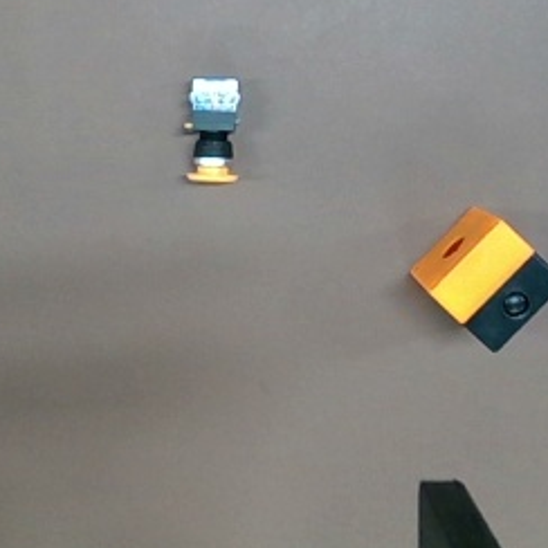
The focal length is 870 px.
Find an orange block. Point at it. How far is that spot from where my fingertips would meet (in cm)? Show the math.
Where the fingertips would meet: at (163, 499), depth ~ 16.4 cm
Orange block: at (477, 257), depth ~ 59.3 cm
Forward = object depth - fingertip depth = 59.3 - 16.4 = 42.9 cm
Right of the fingertips ~ 18.6 cm
Down from the fingertips ~ -0.9 cm
Distance = sqrt(forward**2 + right**2 + down**2) = sqrt(42.9**2 + 18.6**2 + (-0.9)**2) = 46.8 cm
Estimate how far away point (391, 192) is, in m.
0.66
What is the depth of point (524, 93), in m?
0.65
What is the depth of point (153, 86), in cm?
65.6
